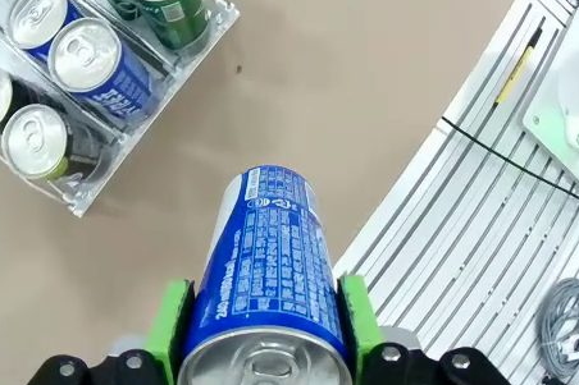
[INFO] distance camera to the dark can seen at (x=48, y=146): 11.7 inches
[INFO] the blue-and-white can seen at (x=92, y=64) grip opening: 1.8 inches
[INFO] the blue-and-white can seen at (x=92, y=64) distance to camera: 11.3 inches
